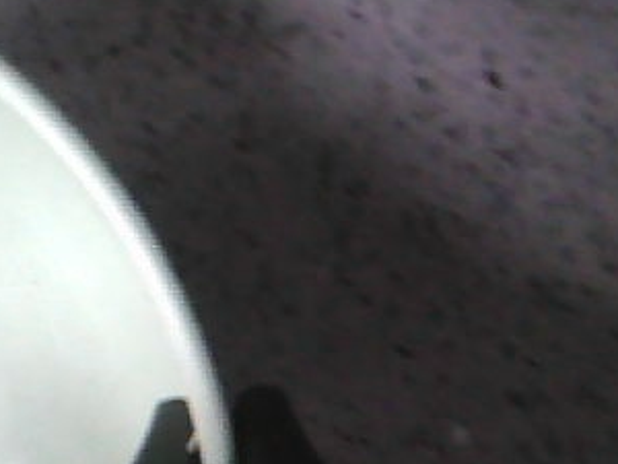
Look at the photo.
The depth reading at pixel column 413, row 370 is 6.8 inches.
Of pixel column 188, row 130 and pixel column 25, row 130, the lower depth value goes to pixel column 25, row 130.
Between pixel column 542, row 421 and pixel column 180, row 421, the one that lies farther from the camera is pixel column 542, row 421.
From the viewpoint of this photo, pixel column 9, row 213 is 5.3 inches away.
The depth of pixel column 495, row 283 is 6.7 inches.
